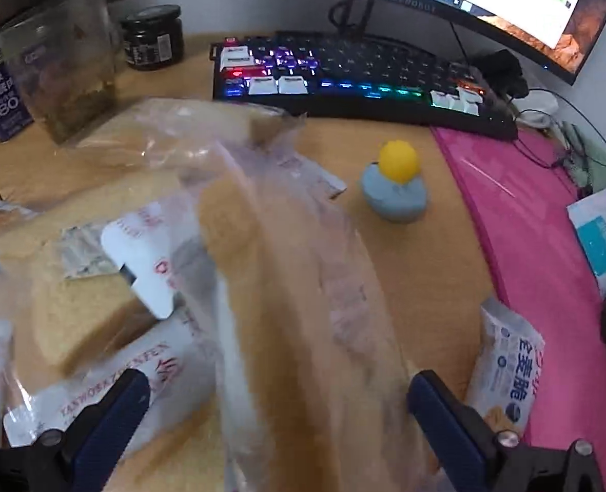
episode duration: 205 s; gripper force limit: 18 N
Which is the more distant of the yellow-and-blue toy at (x=394, y=181) and the blue-and-white cracker packet at (x=510, y=376)? Format: JSON
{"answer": "yellow-and-blue toy"}
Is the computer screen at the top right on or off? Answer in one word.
On
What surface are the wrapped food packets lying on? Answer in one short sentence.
They are on a wooden desk.
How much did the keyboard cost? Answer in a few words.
Can't tell from the photo.
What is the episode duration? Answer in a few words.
205 s
